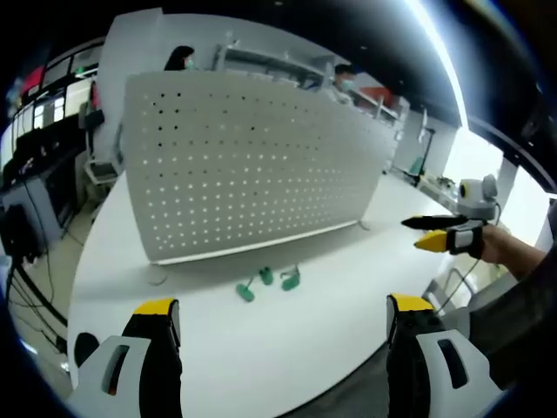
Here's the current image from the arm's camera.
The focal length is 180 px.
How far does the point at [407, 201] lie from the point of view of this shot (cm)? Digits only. 110.4
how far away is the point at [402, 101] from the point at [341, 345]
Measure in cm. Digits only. 543.3
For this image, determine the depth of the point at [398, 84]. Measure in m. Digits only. 2.828
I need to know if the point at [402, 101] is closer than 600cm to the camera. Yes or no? yes
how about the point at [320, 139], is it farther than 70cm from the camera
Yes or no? no
